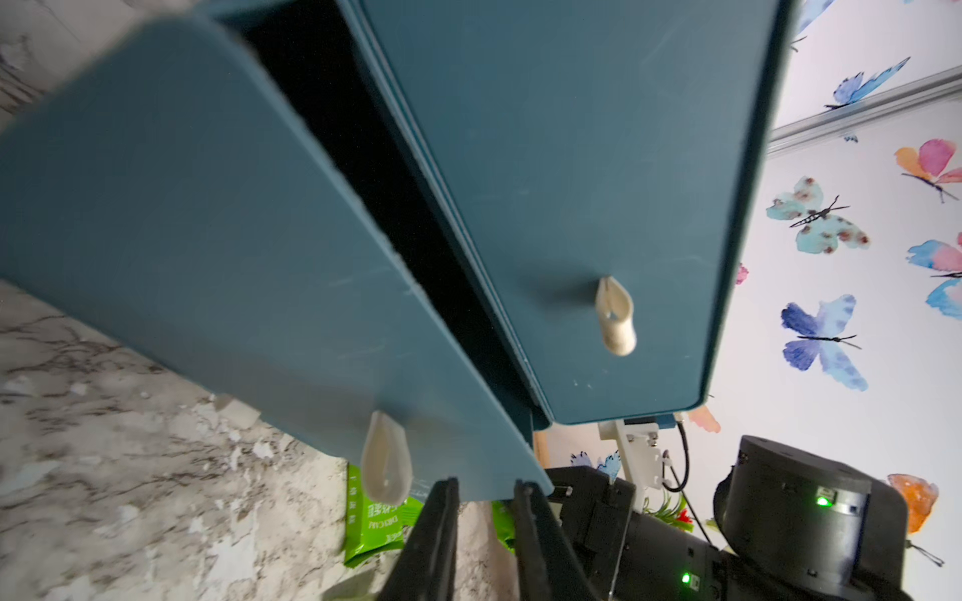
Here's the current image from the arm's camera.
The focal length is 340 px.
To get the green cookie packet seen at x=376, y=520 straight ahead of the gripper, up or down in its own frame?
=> down
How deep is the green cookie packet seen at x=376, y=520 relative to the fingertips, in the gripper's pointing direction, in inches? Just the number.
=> 3.3
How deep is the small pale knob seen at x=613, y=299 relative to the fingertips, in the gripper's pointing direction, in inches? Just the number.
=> 1.0
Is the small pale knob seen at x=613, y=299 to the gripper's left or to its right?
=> right
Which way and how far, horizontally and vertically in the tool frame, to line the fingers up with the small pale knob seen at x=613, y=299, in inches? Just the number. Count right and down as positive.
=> 1.5, -1.8
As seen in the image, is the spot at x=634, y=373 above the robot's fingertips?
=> yes
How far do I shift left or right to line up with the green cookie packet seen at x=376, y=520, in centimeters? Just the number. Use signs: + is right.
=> -7.5
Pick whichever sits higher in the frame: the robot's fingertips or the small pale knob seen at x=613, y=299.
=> the small pale knob seen at x=613, y=299
